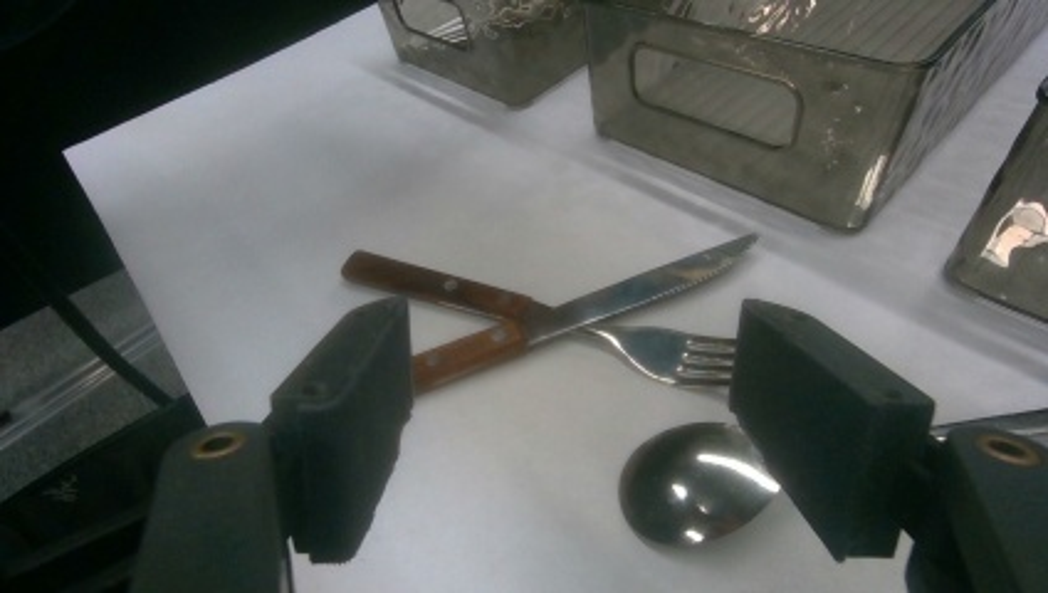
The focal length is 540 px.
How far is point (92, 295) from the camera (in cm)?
132.7
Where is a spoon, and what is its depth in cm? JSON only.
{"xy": [695, 485], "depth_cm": 16.6}
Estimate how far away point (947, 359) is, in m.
0.19
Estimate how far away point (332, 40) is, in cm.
46.9
